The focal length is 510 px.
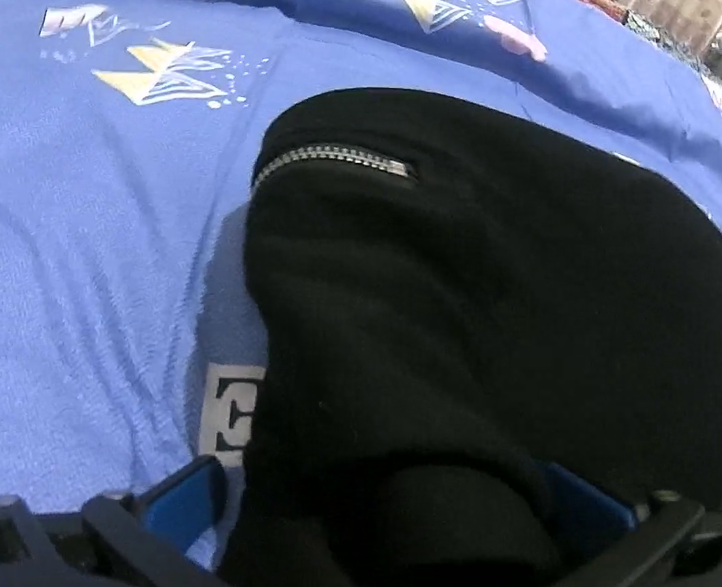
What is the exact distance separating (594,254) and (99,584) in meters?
0.17

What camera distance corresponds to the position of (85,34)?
1.014 feet

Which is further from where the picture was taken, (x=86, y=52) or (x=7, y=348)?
(x=86, y=52)

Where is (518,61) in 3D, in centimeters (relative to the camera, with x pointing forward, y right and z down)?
(50.0, 16.8, -26.1)

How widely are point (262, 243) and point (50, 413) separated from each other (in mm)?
77

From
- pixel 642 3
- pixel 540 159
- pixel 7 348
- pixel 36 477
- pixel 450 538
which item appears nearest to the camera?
pixel 450 538

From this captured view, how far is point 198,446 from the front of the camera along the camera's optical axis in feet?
0.44

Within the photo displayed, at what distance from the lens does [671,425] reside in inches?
5.49

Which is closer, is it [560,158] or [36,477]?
[36,477]

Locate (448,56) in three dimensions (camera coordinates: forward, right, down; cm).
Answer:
(49.9, 9.0, -25.7)

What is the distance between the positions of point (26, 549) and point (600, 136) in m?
0.59

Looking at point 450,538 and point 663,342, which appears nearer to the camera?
point 450,538

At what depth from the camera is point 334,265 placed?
0.13 metres

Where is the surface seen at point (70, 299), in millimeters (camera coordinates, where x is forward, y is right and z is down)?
(150, -97, 0)

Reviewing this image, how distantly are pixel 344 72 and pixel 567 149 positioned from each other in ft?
0.80

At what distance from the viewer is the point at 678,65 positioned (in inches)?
24.34

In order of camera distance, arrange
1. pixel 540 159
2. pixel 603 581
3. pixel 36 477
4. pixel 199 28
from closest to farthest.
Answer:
pixel 603 581 → pixel 36 477 → pixel 540 159 → pixel 199 28

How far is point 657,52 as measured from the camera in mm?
604

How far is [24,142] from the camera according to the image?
197 millimetres

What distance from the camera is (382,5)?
45.9 cm

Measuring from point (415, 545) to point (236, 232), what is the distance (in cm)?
14.9

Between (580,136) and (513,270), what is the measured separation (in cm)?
40.5

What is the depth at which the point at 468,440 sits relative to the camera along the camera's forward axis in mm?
95
